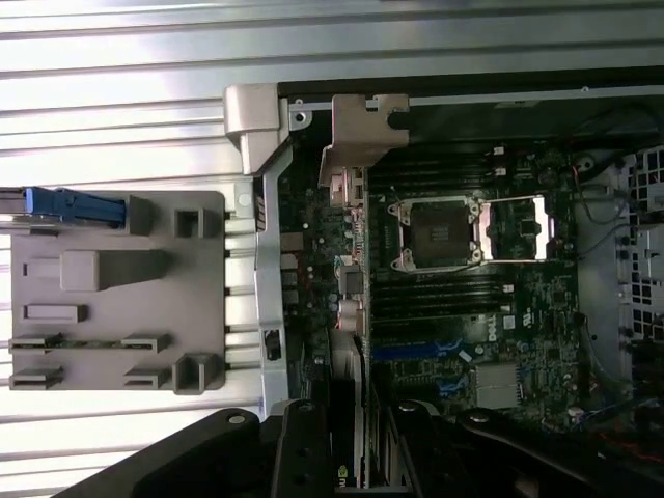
distance from camera to the spot at pixel [49, 163] = 425 mm
the spot at pixel [525, 327] depth from viewpoint = 418 mm
the spot at pixel [201, 273] / the spot at pixel [525, 327] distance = 339 mm
